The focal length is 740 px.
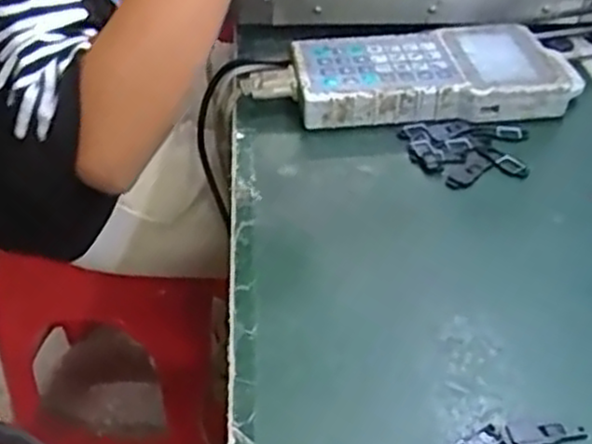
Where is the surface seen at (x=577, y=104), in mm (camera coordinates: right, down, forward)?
(220, -91, 578)

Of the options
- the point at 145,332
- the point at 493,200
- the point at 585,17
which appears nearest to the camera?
the point at 493,200

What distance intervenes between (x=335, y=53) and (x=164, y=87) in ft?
0.452

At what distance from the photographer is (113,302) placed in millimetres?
912

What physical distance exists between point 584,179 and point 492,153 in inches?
2.53

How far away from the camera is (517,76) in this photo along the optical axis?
1.804ft

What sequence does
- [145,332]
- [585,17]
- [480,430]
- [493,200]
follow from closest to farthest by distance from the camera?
[480,430]
[493,200]
[585,17]
[145,332]

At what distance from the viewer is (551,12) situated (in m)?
0.629

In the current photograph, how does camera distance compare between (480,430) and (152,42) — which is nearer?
(480,430)

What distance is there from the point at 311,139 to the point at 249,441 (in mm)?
260

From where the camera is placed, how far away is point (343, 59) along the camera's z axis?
0.574 metres

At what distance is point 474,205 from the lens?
0.495 metres

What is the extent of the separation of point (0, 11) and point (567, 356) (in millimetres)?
445

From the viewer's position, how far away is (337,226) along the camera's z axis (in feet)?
1.603

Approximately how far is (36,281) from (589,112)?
662 mm

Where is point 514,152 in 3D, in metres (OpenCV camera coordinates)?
(0.156, -0.049, 0.528)

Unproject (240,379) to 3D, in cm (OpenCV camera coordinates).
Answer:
(-2.9, 8.1, 37.9)

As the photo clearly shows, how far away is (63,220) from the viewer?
28.81 inches

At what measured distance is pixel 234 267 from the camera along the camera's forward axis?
44.4 centimetres

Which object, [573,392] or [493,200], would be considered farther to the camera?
[493,200]

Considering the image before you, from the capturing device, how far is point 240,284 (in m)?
0.432

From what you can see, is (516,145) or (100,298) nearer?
(516,145)

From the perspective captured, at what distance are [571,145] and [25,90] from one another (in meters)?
0.390
